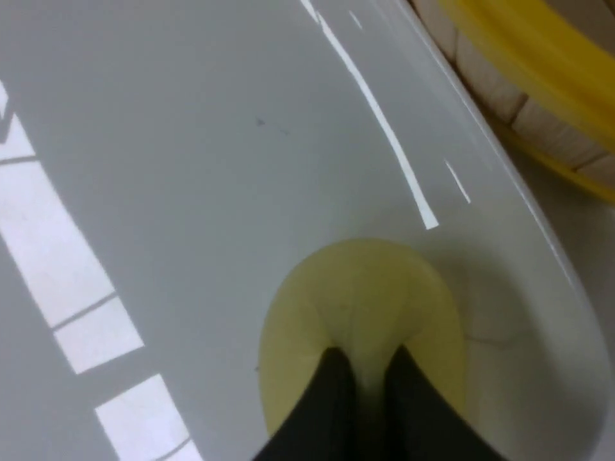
Taking depth into account, pixel (598, 324) and pixel (604, 294) are 0.8 cm apart.
In camera coordinates, pixel (572, 247) has a depth of 14.7 cm.
From the lens, pixel (152, 282) is about 17.1 cm away.
Pixel (109, 289) has a depth from the camera of 17.4 cm.
Seen from the camera, pixel (598, 324) lies at a depth of 14.6 cm.
From where the picture was taken, pixel (604, 294) is about 14.5 cm away.
